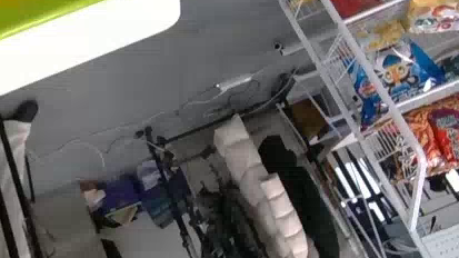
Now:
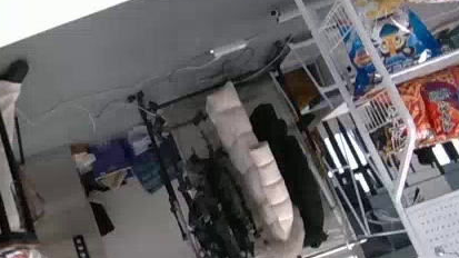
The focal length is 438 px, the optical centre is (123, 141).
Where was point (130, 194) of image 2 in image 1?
[141, 229]
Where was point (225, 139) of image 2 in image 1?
[234, 172]
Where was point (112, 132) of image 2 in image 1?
[121, 168]
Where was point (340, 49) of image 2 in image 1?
[345, 80]
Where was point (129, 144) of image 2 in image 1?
[138, 179]
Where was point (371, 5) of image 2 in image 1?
[372, 36]
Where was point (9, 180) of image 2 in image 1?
[20, 219]
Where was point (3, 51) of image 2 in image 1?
[13, 94]
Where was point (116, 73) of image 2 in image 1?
[123, 110]
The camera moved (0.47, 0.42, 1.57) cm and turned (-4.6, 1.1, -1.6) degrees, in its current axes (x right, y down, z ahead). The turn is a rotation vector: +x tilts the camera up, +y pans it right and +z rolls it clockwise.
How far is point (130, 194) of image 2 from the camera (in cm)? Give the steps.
Match in image 1: (141, 229)
Lens distortion: small
Without the rotation = (141, 229) rotated by (4.6, -1.1, 1.6) degrees = (130, 193)
Disparity in y = 193 - 194 = -1 px, too small to triangulate
Depth by eye ~ 492.7 cm
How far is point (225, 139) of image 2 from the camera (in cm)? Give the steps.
Match in image 1: (234, 172)
Lens distortion: small
Without the rotation = (234, 172) rotated by (4.6, -1.1, 1.6) degrees = (224, 140)
Disparity in x = 224 - 225 = -1 px, too small to triangulate
Depth by eye ~ 320.2 cm
